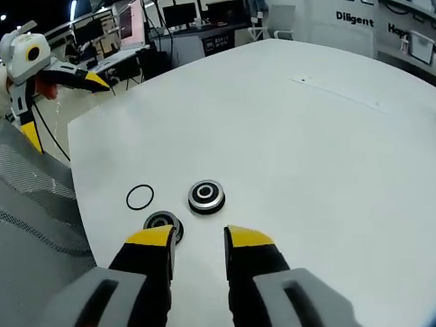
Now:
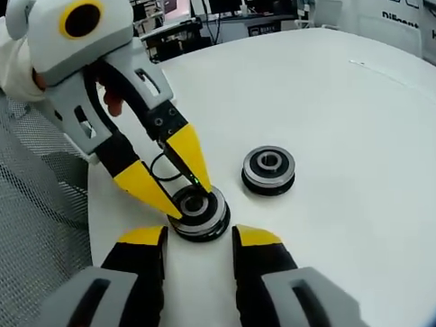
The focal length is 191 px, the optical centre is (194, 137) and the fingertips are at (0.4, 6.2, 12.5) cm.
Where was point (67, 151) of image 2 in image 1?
[50, 190]
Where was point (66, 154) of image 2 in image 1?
[50, 193]
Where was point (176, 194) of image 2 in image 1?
[147, 219]
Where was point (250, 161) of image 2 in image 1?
[193, 192]
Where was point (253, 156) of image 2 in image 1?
[194, 188]
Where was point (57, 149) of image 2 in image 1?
[41, 187]
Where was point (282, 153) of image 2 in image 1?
[214, 185]
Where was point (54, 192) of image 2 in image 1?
[49, 227]
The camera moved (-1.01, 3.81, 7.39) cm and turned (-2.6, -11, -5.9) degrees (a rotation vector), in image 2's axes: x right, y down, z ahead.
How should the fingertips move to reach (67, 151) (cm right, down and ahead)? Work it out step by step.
In image 1: (50, 190)
Lens distortion: too large to triangulate
Depth by eye ≈ 24.6 cm
Right of the camera ≈ -19.6 cm
Down from the camera ≈ 2.2 cm
Offset = (right, down, depth) - fingertips = (-19.6, 2.2, 24.6) - (0.4, 6.2, 12.5) = (-20.0, -4.0, 12.1) cm
Would closing now pinch that exact spot? no
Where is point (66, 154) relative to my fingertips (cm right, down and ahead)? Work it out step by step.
In image 1: (50, 193)
Lens distortion: too large to triangulate
Depth by eye ≈ 24.1 cm
Right of the camera ≈ -19.4 cm
Down from the camera ≈ 2.6 cm
Offset = (right, down, depth) - fingertips = (-19.4, 2.6, 24.1) - (0.4, 6.2, 12.5) = (-19.8, -3.6, 11.6) cm
Would closing now pinch that exact spot? no
